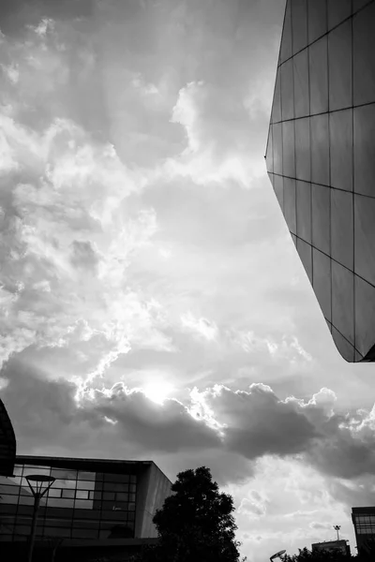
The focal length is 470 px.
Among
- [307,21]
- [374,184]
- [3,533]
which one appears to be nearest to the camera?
[374,184]

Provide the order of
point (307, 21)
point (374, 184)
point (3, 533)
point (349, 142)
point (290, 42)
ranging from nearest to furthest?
point (374, 184)
point (349, 142)
point (307, 21)
point (290, 42)
point (3, 533)

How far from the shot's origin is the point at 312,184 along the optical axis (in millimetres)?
12570

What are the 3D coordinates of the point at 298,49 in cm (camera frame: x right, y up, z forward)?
(326, 680, 1381)

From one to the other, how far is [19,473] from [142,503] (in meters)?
11.5

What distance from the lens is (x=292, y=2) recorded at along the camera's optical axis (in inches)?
572

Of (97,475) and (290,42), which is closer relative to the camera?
(290,42)

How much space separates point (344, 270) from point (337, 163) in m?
2.31

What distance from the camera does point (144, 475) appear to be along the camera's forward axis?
42938 mm

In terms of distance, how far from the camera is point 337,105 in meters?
9.54

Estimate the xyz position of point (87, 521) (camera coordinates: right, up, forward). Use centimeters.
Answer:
(-870, -2096, 4106)

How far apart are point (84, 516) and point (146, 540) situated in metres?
6.99

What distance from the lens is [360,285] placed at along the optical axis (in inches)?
355

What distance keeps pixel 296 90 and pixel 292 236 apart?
589 cm

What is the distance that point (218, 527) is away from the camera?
37.1 metres

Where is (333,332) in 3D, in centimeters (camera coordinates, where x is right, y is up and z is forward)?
(406, -142, 1310)

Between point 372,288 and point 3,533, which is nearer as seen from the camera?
point 372,288

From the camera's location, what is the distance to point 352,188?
8.85 m

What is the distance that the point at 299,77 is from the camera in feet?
44.9

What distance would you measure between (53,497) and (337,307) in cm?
3862

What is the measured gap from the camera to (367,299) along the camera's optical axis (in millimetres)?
8617

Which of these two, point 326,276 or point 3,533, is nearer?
point 326,276

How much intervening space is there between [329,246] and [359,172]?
3.54m
